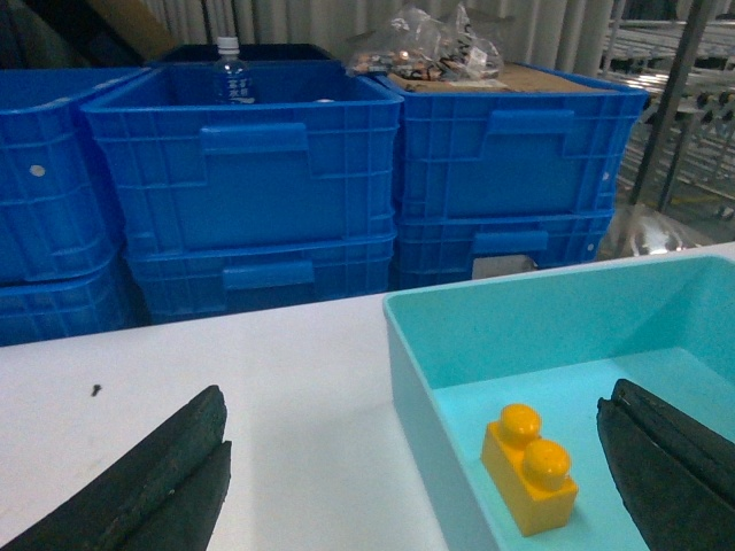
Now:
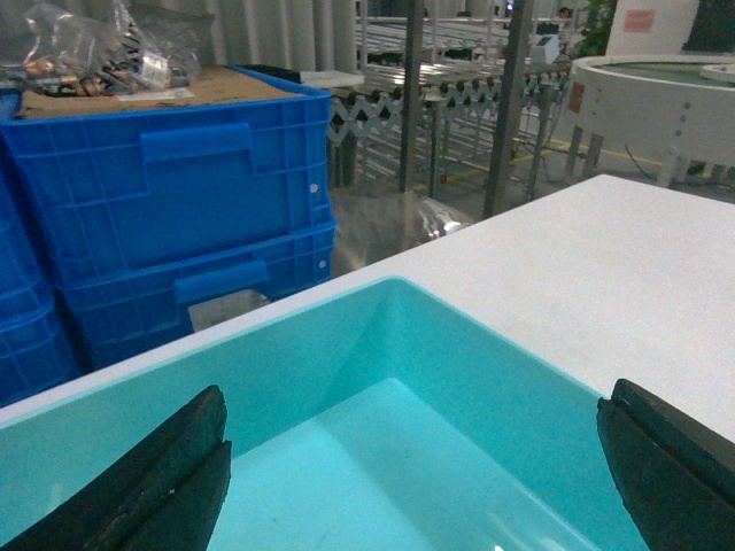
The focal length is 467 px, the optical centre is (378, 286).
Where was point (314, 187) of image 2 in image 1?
[605, 175]
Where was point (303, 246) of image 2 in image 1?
[581, 226]
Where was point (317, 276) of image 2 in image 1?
[584, 256]
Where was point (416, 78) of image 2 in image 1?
[680, 87]
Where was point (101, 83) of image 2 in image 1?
[438, 70]
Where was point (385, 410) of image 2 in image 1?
[680, 368]
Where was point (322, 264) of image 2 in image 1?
[590, 247]
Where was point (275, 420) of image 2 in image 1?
[586, 349]
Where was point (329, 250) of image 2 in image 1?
[600, 236]
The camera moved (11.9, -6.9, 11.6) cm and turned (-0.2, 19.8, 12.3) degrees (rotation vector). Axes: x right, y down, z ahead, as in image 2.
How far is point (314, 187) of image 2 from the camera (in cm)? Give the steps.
Match in image 1: (605, 175)
Lens distortion: small
Corrected for the turn = (605, 175) rotated by (0.2, -19.8, -12.3) degrees = (404, 158)
Shift in x = 404 - 314 = 90 px
Pixels from centre = 404 - 378 = 26 px
Depth = (focal length * move right - pixels from centre * move ahead) / shift = (467 * 11.9 - 26 * 11.6) / 90 = (5557.3 - 301.6) / 90 = 5255.7 / 90 = 58.4 cm
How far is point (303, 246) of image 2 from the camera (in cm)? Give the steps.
Match in image 1: (581, 226)
Lens distortion: small
Corrected for the turn = (581, 226) rotated by (0.2, -19.8, -12.3) degrees = (394, 207)
Shift in x = 394 - 303 = 91 px
Pixels from centre = 394 - 378 = 16 px
Depth = (focal length * move right - pixels from centre * move ahead) / shift = (467 * 11.9 - 16 * 11.6) / 91 = (5557.3 - 185.6) / 91 = 5371.7 / 91 = 59.0 cm
